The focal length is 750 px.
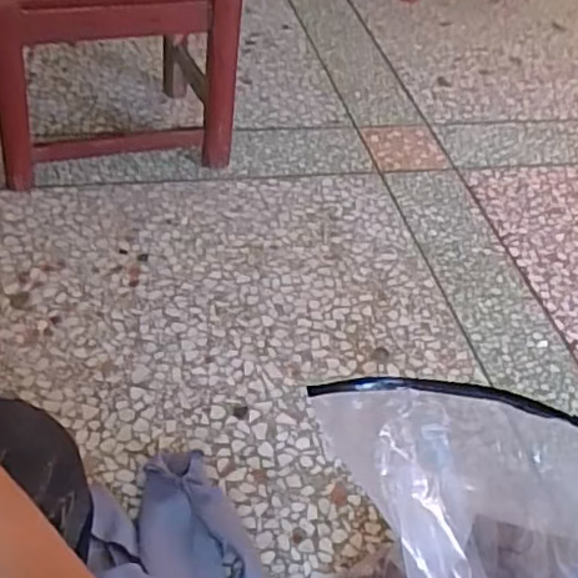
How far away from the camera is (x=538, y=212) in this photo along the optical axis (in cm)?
135.2

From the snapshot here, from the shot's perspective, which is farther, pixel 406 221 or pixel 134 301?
pixel 406 221

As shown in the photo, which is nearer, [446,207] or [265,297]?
[265,297]

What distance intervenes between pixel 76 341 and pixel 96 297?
84mm

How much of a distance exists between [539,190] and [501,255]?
0.729 ft

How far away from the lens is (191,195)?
1271mm

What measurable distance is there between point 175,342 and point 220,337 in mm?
64

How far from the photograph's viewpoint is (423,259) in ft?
4.040

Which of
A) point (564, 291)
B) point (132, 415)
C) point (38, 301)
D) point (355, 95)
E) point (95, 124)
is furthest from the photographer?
point (355, 95)

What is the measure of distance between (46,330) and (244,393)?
286 millimetres

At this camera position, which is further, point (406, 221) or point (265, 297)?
point (406, 221)

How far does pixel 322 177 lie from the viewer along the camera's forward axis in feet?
4.388

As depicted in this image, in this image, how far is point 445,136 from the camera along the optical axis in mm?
1486

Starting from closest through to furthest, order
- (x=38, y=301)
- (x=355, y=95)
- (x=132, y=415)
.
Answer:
(x=132, y=415)
(x=38, y=301)
(x=355, y=95)

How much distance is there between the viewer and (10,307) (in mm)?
1035

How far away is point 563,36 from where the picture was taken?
6.059ft

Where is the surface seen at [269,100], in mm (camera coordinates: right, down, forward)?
(-41, -367, 1500)

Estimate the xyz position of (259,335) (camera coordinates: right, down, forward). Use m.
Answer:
(-0.043, 0.067, 1.067)

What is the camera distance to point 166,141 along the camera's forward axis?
1294 mm

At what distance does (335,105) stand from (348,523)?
909mm

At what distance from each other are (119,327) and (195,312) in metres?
0.112

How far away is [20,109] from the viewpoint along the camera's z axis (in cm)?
113.0

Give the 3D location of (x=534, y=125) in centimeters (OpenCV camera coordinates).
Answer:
(49.2, -32.5, 155.4)
